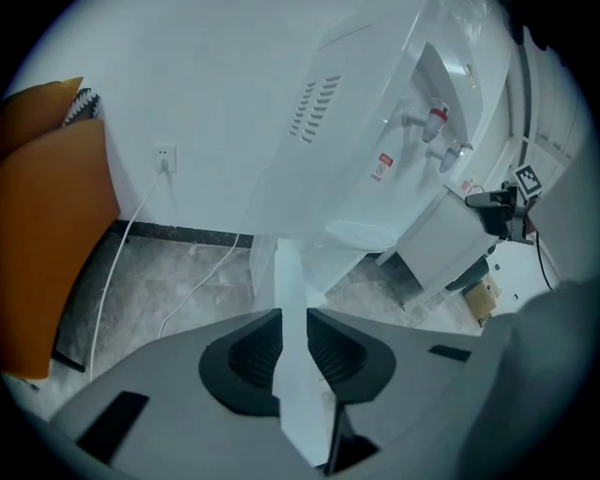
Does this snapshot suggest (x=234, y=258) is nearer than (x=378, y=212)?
No

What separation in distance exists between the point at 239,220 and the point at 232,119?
361 millimetres

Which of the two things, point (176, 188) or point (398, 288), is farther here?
point (398, 288)

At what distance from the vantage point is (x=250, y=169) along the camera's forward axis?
1.375ft

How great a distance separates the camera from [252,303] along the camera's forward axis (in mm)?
504

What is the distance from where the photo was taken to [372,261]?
106.6 centimetres

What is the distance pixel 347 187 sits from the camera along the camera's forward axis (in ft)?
0.598

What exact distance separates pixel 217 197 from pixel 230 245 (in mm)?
250

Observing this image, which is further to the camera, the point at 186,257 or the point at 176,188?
the point at 186,257

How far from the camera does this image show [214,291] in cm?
47.3

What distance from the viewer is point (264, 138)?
1.185ft

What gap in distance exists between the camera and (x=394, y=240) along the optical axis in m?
0.287

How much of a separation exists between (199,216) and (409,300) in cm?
144.3

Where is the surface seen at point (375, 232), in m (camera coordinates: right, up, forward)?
(0.154, 0.016, 0.264)

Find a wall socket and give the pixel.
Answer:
[166, 158]

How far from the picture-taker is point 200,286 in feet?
1.504

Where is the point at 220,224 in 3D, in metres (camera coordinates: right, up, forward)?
(-0.320, 0.063, 0.538)

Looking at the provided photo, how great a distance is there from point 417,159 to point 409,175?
0.033 m
